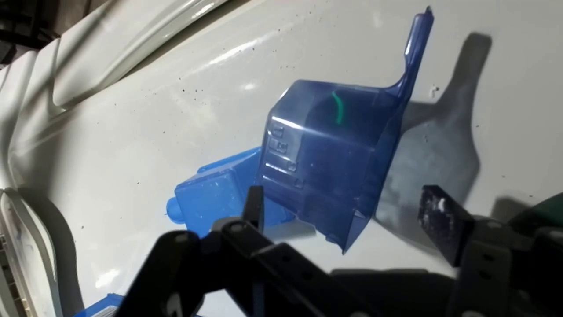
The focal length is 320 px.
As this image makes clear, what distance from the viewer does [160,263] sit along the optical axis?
0.098m

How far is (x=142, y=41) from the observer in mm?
303

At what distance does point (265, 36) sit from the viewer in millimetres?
234

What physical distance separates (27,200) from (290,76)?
0.357 meters

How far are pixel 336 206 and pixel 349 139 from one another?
3.4 centimetres

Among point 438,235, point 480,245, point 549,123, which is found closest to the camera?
point 480,245

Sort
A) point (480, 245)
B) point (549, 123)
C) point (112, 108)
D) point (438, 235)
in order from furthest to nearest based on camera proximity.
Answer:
1. point (112, 108)
2. point (549, 123)
3. point (438, 235)
4. point (480, 245)

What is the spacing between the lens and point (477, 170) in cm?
19.5

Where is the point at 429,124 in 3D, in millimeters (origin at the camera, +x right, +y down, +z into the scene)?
(91, -22, 202)

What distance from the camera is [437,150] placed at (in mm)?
202

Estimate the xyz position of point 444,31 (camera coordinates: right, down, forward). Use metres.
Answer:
(0.094, -0.076, 0.189)

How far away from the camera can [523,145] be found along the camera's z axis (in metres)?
0.184

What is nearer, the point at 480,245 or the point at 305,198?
the point at 480,245

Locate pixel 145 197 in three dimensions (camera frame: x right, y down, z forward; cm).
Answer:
(-13.4, 3.6, 31.3)

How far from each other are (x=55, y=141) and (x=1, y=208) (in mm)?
131

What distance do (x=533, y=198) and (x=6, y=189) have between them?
51.4cm

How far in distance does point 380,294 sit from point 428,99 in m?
0.149

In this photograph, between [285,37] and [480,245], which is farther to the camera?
[285,37]

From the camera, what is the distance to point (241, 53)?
9.62 inches

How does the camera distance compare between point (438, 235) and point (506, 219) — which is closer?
point (438, 235)

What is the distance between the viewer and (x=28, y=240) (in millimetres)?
368

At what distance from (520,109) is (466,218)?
0.318 feet

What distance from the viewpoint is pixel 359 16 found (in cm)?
20.6
